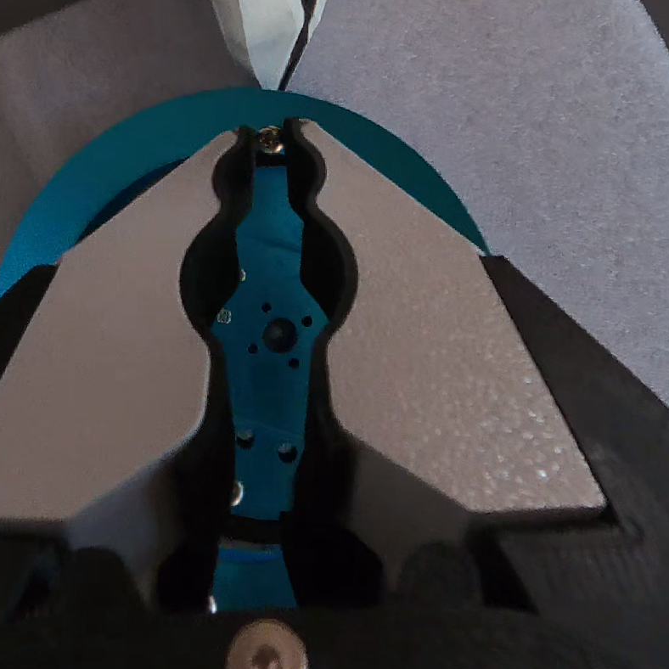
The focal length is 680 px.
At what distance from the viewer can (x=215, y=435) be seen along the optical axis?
0.076 metres

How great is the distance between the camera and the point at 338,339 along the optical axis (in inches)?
3.34

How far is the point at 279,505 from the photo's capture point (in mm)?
165

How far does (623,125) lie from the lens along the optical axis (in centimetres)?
19.1

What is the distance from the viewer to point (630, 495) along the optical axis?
0.073 metres

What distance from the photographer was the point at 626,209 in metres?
0.193

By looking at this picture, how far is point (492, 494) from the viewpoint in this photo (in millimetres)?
72

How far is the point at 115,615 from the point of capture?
0.058 metres

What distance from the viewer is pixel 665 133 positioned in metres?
0.192
